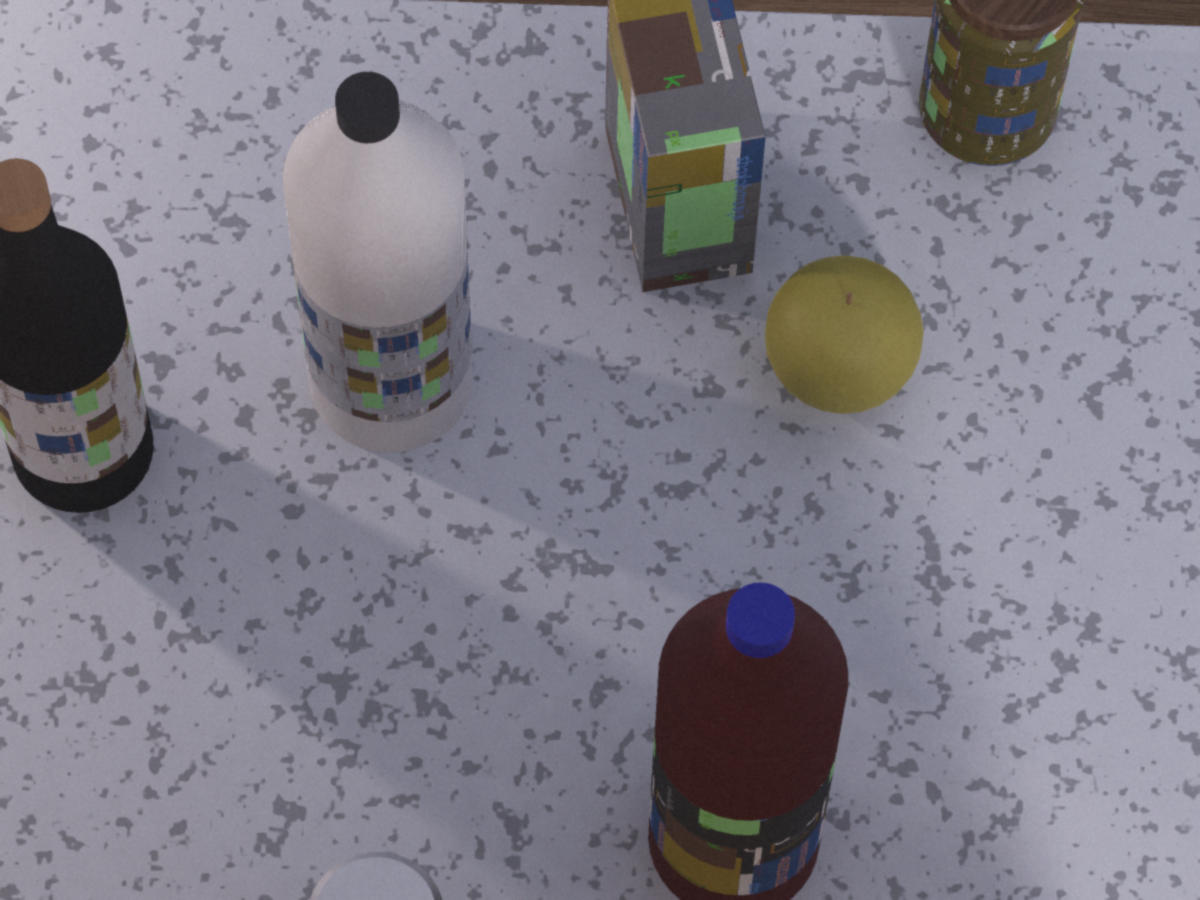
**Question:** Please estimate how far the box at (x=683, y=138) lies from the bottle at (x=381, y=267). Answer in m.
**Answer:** 0.19 m

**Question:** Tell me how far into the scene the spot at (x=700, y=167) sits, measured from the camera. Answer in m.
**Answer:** 2.14 m

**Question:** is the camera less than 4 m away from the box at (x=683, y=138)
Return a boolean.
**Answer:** true

